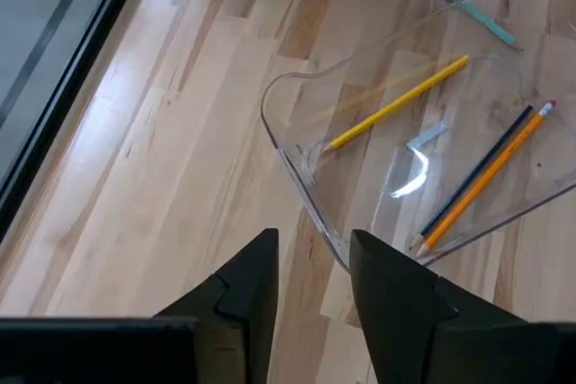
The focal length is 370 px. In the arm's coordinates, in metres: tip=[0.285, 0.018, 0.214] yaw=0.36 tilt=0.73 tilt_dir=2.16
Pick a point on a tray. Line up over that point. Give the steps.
Tray: at (375, 164)
Where the gripper would land: (352, 295)
Offset right in the picture ~ 0.029 m
Offset up in the picture ~ 0.120 m
Picture right, in the arm's axes = (cos(yaw), sin(yaw)) = (cos(0.36), sin(0.36)) = (0.936, 0.352)
Picture up, in the arm's axes = (-sin(yaw), cos(yaw)) = (-0.352, 0.936)
Move = offset right * picture right + offset up * picture up = 0.029 * (0.936, 0.352) + 0.120 * (-0.352, 0.936) = (-0.015, 0.123) m
New position = tip + move = (0.285, 0.018) + (-0.015, 0.123) = (0.270, 0.141) m
Length of the move = sqrt((-0.015)**2 + 0.123**2) = 0.124 m
Lined up before the move (within 0.02 m)? 0.124 >= 0.02, so no
